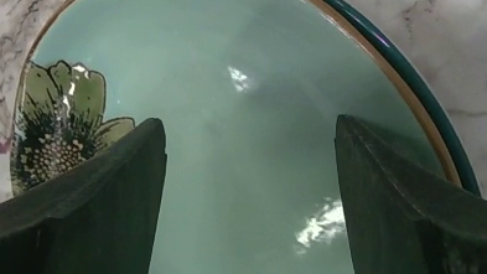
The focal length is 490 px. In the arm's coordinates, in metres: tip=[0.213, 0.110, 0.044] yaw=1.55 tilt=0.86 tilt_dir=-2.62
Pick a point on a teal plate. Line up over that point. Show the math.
Teal plate: at (214, 47)
Spot straight below the gripper: (284, 113)
Gap right in the image ~ -0.024 m
Gap up in the image ~ 0.021 m
Image right, in the arm's axes = (cos(yaw), sin(yaw)) = (cos(1.55), sin(1.55)) = (0.021, 1.000)
Image up, in the arm's axes = (-sin(yaw), cos(yaw)) = (-1.000, 0.021)
Move = gap right * image right + gap up * image up = -0.024 * (0.021, 1.000) + 0.021 * (-1.000, 0.021) = (-0.022, -0.024) m
Target = tip + move = (0.213, 0.110) + (-0.022, -0.024) = (0.191, 0.086) m
Length of the move = sqrt((-0.022)**2 + (-0.024)**2) = 0.033 m
Already lined up (within 0.02 m)? 0.033 >= 0.02, so no
